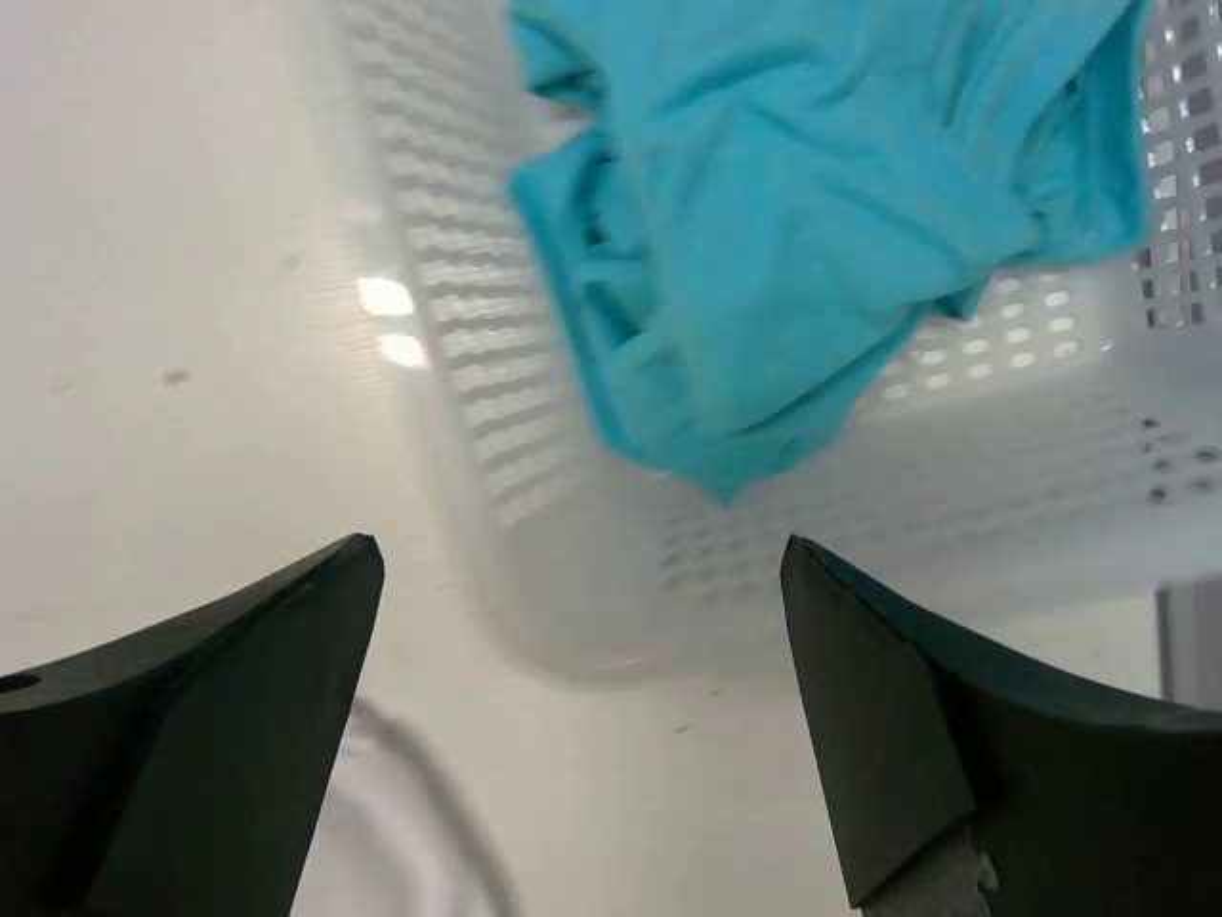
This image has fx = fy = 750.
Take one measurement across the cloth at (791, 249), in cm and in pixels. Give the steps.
Actual span ≈ 19.9 cm
Opposite edges: (537, 249), (1125, 249)
Span in pixels = 1125 - 537 = 588 px
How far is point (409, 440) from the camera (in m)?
0.32
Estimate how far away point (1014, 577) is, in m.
0.20
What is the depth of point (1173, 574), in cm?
18.8
